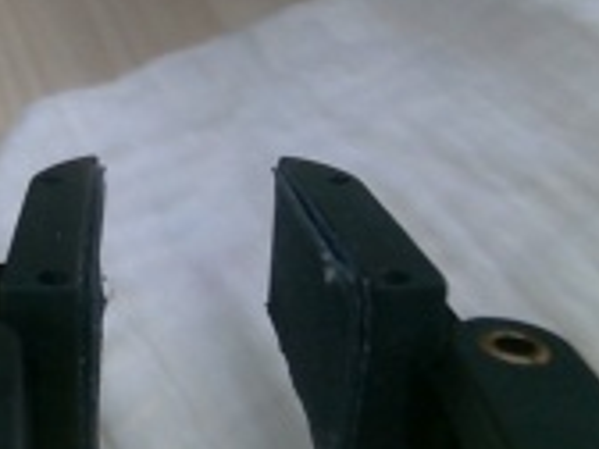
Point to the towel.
<475, 144>
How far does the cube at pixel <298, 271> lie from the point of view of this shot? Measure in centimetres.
I can't see the cube here.
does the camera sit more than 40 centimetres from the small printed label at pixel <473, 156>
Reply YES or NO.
I don't see the small printed label anywhere in the frame.
